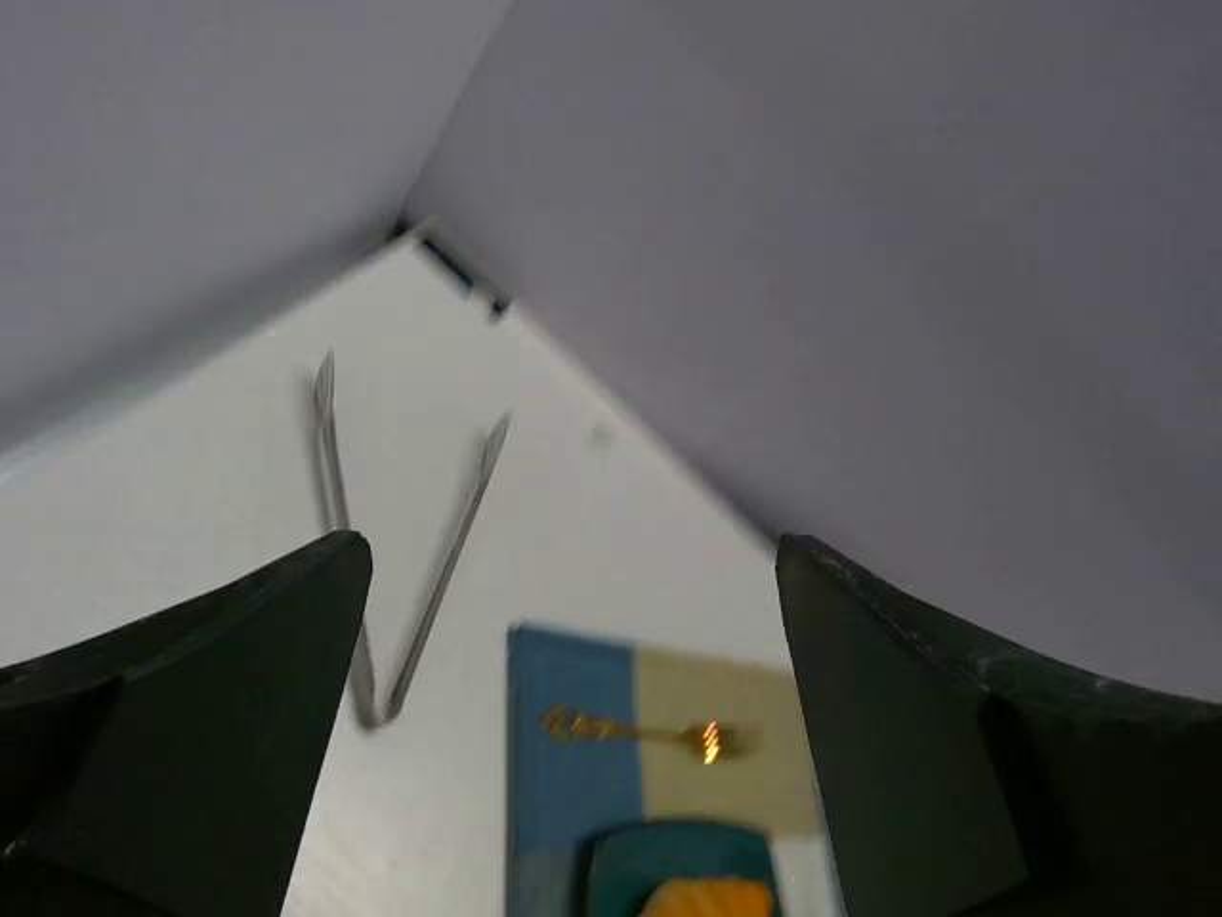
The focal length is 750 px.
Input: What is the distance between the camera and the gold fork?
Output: Around 63.0 centimetres
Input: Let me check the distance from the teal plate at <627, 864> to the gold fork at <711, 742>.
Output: Around 14.5 centimetres
